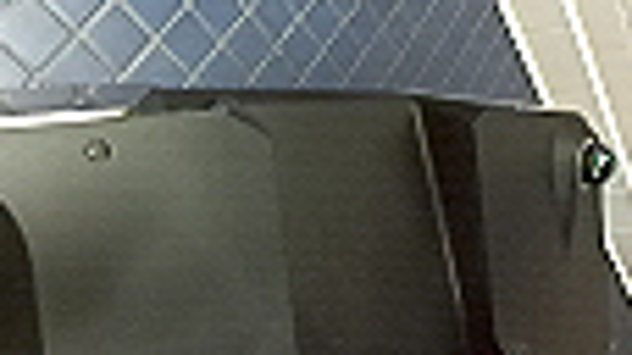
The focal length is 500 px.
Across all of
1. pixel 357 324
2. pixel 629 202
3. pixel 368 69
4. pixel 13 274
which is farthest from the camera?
pixel 629 202

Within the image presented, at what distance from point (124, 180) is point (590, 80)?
96.5 centimetres

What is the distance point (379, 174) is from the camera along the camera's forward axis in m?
0.39

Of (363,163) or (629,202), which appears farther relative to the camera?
(629,202)

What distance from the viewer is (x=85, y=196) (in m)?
0.22

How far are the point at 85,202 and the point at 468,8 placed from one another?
795 mm

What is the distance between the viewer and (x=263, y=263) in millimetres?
270

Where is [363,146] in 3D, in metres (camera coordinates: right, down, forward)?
(0.037, -0.024, 0.392)

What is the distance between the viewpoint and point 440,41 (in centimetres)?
81.2

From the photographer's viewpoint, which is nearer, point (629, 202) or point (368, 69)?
point (368, 69)

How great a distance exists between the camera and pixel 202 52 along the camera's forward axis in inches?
21.55

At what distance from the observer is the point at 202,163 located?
0.26 meters

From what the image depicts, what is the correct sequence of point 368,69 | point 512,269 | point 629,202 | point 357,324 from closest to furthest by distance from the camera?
point 357,324, point 512,269, point 368,69, point 629,202

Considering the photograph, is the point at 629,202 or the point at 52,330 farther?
the point at 629,202

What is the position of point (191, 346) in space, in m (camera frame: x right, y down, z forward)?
(-0.061, 0.082, 0.239)

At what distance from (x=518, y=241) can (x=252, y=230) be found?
27.0 centimetres

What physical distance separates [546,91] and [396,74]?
458mm

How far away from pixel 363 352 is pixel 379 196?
0.381ft

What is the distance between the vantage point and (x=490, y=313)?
397 millimetres

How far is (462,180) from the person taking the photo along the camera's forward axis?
1.349 ft

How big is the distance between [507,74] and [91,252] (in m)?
0.89

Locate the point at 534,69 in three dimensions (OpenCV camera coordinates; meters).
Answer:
(0.439, -0.216, 0.999)

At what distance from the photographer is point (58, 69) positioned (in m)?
0.46
